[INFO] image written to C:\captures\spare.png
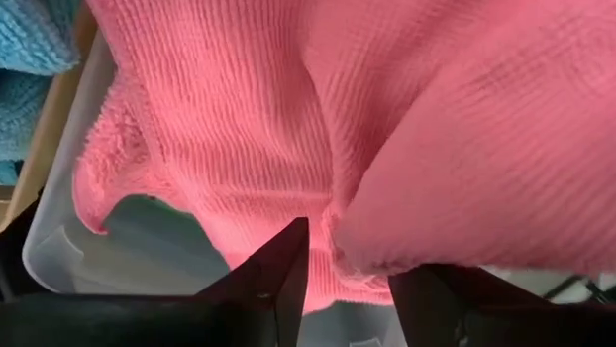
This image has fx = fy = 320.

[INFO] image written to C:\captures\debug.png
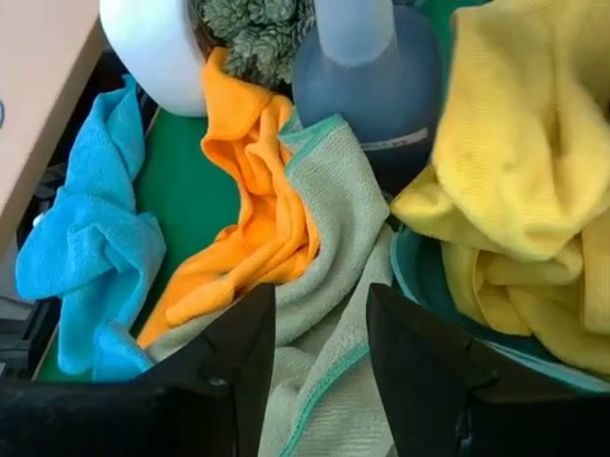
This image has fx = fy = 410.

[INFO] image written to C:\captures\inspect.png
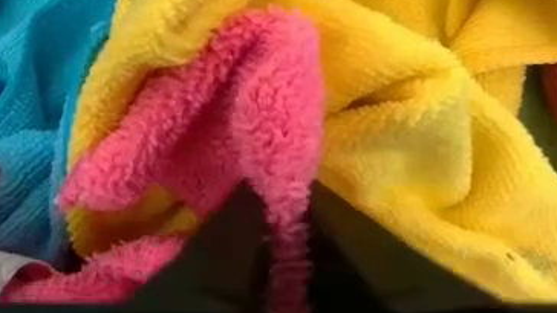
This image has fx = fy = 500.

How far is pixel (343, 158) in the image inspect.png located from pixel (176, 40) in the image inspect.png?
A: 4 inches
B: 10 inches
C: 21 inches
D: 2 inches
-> D
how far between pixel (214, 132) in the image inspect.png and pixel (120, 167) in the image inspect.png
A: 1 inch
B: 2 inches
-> A
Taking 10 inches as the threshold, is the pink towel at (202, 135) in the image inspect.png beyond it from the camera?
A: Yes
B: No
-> B
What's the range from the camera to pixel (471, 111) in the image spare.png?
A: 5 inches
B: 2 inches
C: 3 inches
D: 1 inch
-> C
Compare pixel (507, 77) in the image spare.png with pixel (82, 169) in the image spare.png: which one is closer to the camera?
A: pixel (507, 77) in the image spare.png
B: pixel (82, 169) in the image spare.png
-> A
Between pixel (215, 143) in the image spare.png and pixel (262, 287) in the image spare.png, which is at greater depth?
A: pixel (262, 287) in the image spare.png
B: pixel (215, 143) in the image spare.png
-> B
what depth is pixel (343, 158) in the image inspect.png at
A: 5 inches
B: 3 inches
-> A
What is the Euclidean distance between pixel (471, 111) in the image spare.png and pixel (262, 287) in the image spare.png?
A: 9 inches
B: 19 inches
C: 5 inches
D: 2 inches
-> D
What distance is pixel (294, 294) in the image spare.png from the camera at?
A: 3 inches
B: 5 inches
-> A
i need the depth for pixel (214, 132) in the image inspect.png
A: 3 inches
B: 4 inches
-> B
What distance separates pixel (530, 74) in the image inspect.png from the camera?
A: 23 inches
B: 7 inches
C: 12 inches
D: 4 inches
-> B
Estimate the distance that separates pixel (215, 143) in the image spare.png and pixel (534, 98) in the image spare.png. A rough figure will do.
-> 3 inches
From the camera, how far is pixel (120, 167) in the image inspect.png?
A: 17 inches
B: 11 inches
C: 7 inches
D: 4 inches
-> D
